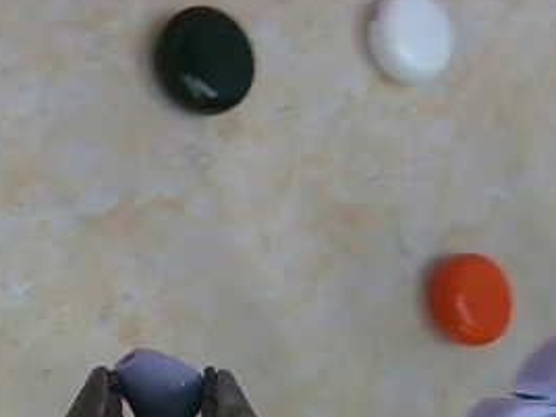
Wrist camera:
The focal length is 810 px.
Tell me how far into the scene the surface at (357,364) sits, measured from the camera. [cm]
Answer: The camera is 40.6 cm from the surface at (357,364).
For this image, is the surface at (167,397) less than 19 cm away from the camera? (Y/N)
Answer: Y
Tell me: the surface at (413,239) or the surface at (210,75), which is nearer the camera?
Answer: The surface at (210,75) is the nearer one.
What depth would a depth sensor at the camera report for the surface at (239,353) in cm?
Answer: Maybe 36.8 cm.
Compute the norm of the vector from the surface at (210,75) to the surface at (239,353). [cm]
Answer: Around 12.5 cm.
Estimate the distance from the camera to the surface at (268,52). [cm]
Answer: Somewhere near 41.0 cm.
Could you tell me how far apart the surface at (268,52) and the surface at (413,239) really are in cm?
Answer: It's about 12.4 cm.
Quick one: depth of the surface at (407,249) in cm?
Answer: Somewhere near 43.8 cm.
